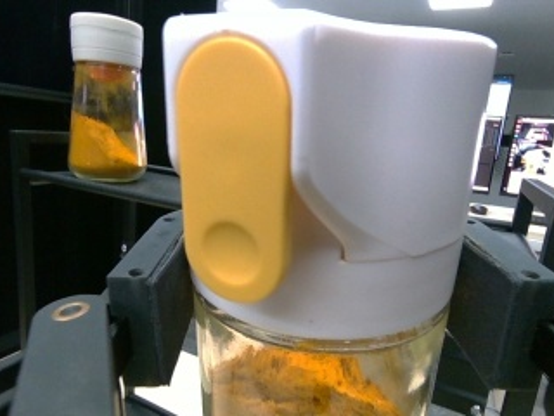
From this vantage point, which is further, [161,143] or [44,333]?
[161,143]

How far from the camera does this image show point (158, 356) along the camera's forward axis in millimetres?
75

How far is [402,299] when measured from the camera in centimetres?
6.9

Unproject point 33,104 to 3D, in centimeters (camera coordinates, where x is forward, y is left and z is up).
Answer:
(115.6, 75.1, 31.8)

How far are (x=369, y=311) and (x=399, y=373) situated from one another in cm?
1.7

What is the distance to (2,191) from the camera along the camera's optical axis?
1121 mm

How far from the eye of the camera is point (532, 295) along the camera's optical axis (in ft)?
0.236

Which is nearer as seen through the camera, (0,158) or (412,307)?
(412,307)

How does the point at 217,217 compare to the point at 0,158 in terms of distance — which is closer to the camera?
the point at 217,217

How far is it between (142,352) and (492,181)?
5.727 ft

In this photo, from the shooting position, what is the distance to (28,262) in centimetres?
34.7

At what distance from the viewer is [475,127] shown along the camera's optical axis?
0.210ft

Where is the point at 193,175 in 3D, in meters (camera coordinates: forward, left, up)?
(0.061, 0.013, 0.005)

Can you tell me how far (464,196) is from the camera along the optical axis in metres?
0.069

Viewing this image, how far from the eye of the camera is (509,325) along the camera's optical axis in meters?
0.074

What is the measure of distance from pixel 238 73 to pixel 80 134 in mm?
289

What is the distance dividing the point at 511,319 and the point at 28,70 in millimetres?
1379

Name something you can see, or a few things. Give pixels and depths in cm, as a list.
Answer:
- held jar (319, 174): 5.6 cm
